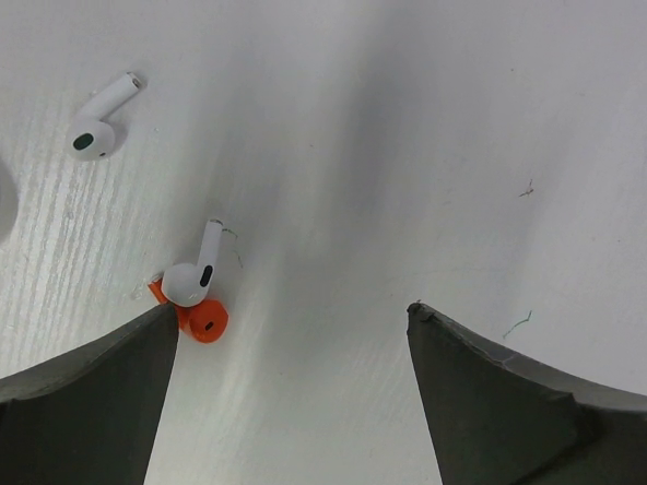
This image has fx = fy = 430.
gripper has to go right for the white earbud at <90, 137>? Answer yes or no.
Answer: No.
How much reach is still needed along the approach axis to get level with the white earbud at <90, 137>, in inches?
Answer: 1.2 in.
